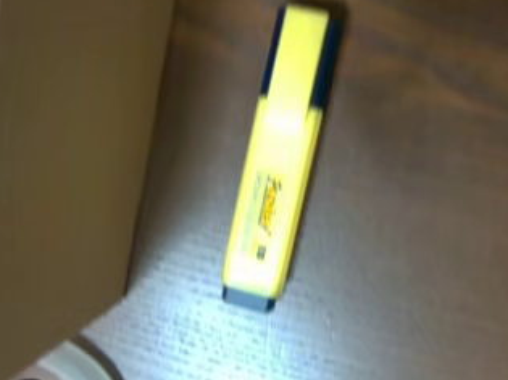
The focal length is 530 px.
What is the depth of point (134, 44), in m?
0.179
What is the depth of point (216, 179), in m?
0.214
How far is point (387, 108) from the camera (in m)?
0.199
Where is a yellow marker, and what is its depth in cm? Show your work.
Pixel: (305, 39)
Edges: (246, 305), (314, 7)
Span in the image = sqrt((314 - 246)**2 + (305 - 7)**2) = 306 px
Actual span ~ 11.5 cm
Depth = focal length * actual span / span in the image = 530 * 11.5 / 306 = 19.9 cm
